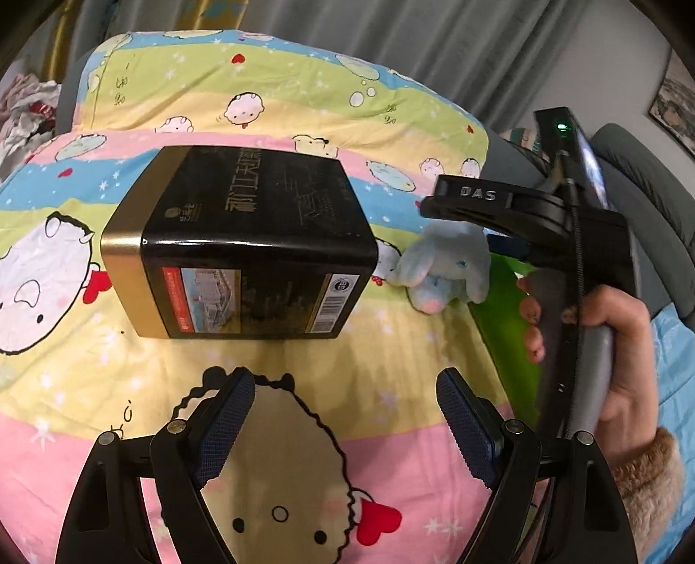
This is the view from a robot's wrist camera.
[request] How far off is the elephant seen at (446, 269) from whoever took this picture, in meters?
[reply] 0.234
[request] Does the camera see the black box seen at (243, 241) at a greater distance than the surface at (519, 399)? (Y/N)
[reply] N
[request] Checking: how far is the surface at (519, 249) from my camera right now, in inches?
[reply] 8.4
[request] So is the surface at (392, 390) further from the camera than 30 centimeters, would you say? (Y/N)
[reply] N
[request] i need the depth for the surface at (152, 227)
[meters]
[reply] 0.104
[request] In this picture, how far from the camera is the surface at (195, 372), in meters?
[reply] 0.152
